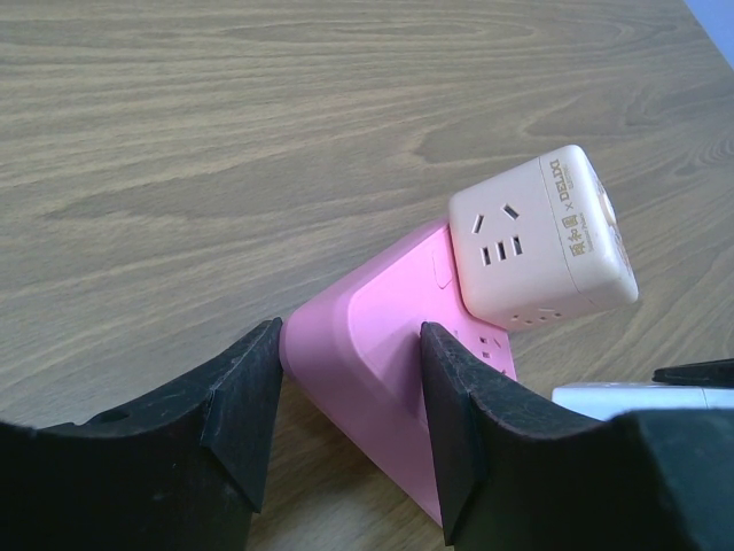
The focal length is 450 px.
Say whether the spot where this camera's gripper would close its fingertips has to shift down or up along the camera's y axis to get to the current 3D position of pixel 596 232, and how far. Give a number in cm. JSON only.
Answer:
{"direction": "up", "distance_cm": 3.3}

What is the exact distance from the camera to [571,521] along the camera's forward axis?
0.163ft

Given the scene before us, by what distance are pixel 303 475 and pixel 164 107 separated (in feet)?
0.589

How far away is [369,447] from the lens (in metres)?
0.147

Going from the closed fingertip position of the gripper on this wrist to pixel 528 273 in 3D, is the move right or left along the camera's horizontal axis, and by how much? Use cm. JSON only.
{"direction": "right", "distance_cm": 6.2}

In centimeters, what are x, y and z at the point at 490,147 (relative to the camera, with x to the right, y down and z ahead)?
(8.1, -9.1, 30.2)

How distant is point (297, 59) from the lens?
0.856ft

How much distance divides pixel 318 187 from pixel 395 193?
0.045 meters

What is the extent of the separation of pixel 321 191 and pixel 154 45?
0.365 ft

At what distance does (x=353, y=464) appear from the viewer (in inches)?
7.37

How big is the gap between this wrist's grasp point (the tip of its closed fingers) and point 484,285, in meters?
0.055

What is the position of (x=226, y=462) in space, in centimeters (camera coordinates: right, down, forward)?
(-2.8, 3.6, 8.9)

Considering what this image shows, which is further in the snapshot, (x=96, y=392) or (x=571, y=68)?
(x=571, y=68)

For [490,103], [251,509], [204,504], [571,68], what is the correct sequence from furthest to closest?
[571,68]
[490,103]
[251,509]
[204,504]

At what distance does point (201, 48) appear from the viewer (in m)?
0.236

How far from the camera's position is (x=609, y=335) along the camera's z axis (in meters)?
0.280

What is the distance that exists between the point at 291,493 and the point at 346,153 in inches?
6.76

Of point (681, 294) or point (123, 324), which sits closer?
point (123, 324)

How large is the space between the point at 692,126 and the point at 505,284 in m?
0.423

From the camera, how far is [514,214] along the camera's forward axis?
0.549 feet

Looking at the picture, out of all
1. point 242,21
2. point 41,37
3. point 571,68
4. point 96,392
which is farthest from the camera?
point 571,68

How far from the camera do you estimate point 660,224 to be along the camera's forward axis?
0.354 metres

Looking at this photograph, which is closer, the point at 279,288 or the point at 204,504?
the point at 204,504

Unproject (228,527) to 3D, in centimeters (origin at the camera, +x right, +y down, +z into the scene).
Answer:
(-2.9, 5.0, 9.1)

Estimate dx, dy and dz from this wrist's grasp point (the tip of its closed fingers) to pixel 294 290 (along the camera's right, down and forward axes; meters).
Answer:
(-0.029, -0.012, 0.056)

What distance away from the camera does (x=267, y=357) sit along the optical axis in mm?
125

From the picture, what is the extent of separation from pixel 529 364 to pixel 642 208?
196 mm
